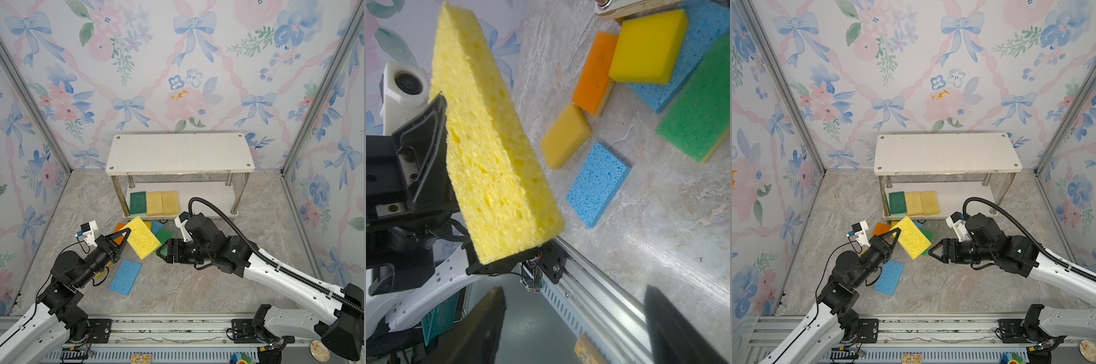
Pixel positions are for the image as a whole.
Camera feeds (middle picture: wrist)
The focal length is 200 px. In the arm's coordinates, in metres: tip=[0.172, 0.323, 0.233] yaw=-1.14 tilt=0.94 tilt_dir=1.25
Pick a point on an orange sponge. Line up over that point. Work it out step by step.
Orange sponge: at (595, 72)
Spot straight below the gripper: (698, 241)
Gap right in the picture ≈ -0.130 m
Gap up in the picture ≈ 0.252 m
Picture right, in the arm's axes = (cos(yaw), sin(yaw)) = (cos(-1.14), sin(-1.14)) = (0.418, -0.909)
Picture up, in the arm's axes = (-sin(yaw), cos(yaw)) = (0.909, 0.418)
Move = gap right * picture right + gap up * picture up = -0.130 * (0.418, -0.909) + 0.252 * (0.909, 0.418) = (0.175, 0.224) m
Goal = tip + move = (0.172, 0.323) + (0.175, 0.224) = (0.347, 0.547) m
Length of the move = sqrt(0.175^2 + 0.224^2) = 0.284 m
Lined up already (within 0.02 m)? 0.284 >= 0.02, so no
